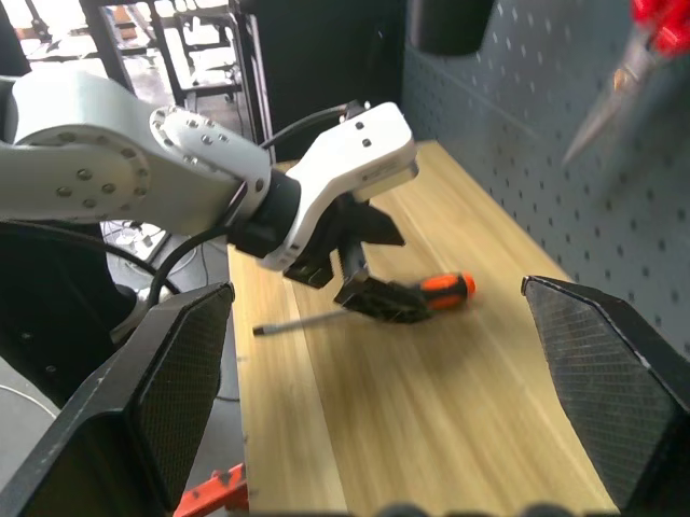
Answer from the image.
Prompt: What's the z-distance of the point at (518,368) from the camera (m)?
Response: 0.30m

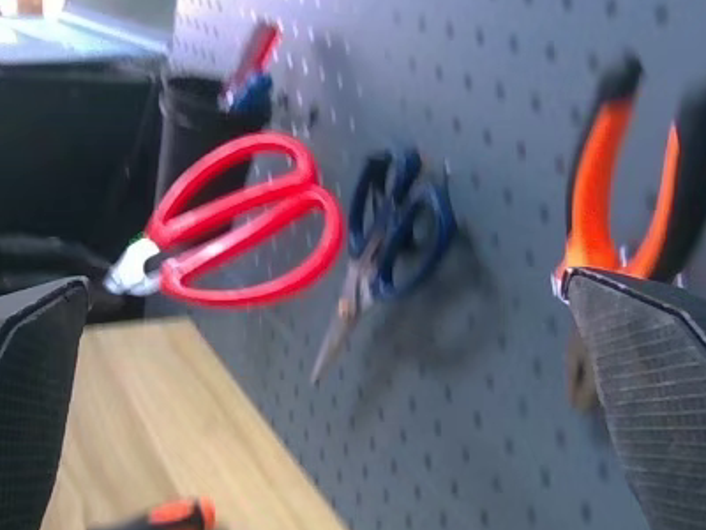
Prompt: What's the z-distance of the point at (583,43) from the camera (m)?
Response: 0.31m

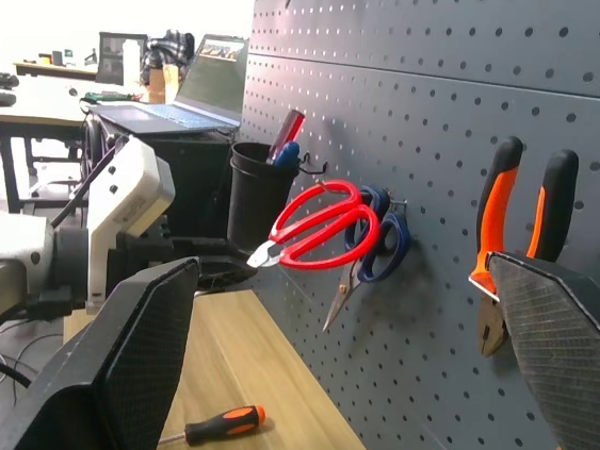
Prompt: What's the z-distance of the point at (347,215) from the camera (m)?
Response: 0.31m

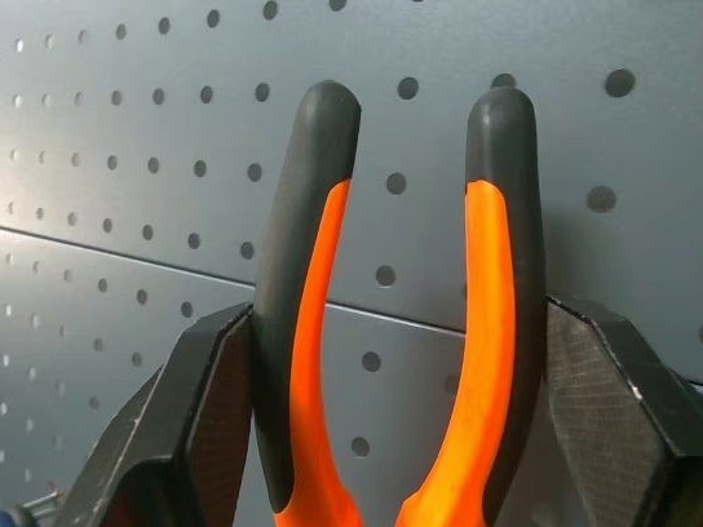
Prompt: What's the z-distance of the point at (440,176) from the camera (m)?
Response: 0.14m

